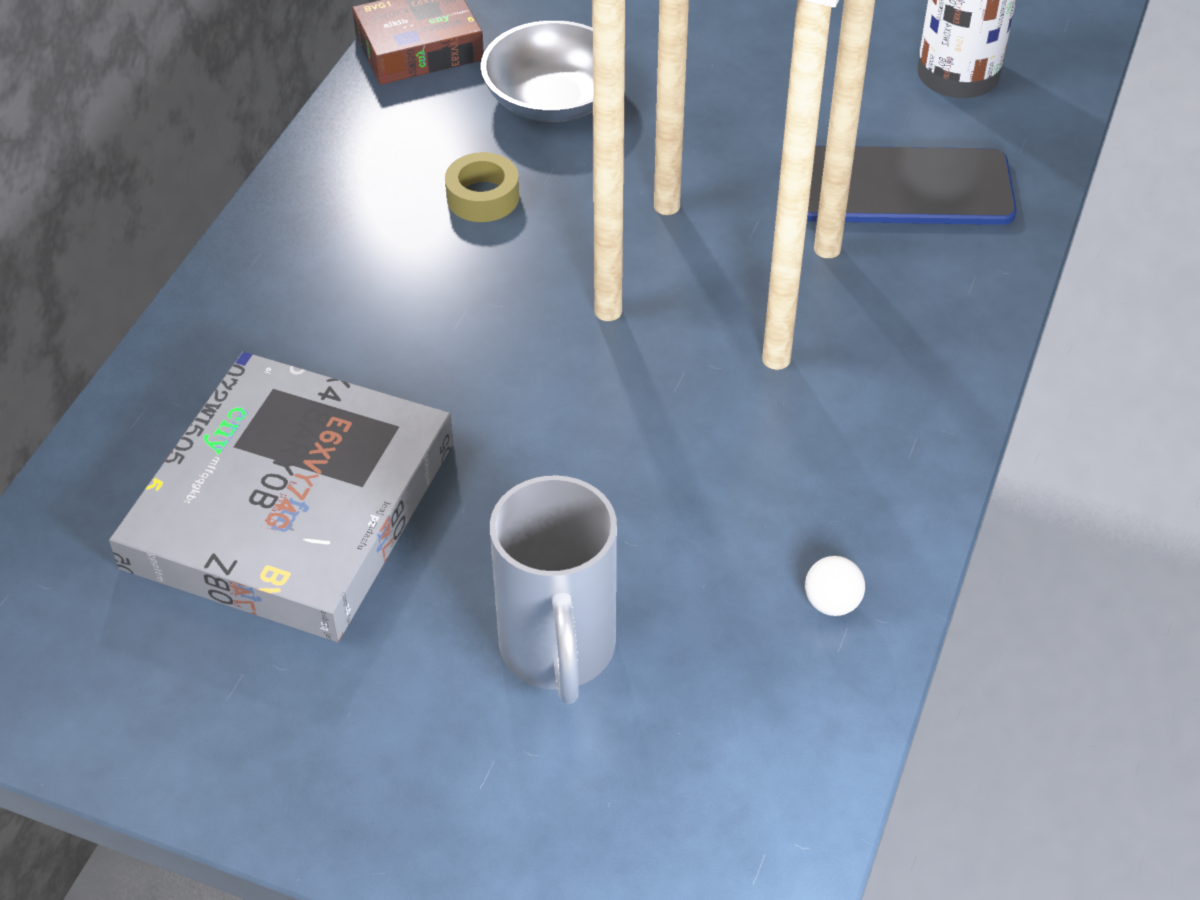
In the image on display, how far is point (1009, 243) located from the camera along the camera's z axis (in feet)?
3.983

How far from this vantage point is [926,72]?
131.6 cm

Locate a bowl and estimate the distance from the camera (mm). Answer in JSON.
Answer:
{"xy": [542, 70], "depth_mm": 1329}

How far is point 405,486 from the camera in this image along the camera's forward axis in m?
1.041

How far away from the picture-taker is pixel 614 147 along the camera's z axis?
1.058 metres

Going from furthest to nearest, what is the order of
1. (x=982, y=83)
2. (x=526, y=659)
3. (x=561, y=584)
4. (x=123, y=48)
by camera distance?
(x=123, y=48), (x=982, y=83), (x=526, y=659), (x=561, y=584)

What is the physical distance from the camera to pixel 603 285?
45.03 inches

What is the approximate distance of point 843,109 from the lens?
1.110m

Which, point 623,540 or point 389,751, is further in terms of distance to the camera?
point 623,540

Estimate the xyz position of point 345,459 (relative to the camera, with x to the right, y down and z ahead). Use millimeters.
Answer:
(-149, 6, 1054)

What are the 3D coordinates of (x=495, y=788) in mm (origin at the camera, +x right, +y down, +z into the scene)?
(-55, 178, 946)

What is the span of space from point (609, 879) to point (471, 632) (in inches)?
6.68

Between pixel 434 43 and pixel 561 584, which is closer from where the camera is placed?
pixel 561 584

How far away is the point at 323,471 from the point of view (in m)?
1.048

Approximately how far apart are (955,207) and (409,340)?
1.257ft

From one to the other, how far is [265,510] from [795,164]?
1.180 ft

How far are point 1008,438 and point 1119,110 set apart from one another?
1.575 m

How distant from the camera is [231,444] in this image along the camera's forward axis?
106.1 cm
